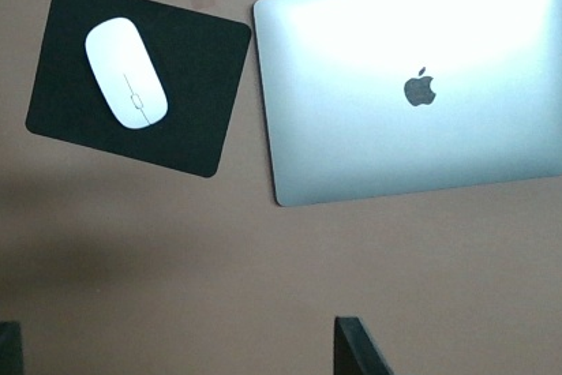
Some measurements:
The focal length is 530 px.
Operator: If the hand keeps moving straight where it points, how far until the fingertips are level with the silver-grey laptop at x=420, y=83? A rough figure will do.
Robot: 14 in.
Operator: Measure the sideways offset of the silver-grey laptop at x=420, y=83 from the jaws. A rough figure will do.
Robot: Right by 8 in.
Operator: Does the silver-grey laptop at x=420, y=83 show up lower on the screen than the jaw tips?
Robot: No.
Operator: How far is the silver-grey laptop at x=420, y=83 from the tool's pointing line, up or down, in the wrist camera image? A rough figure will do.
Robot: Up by 3 in.
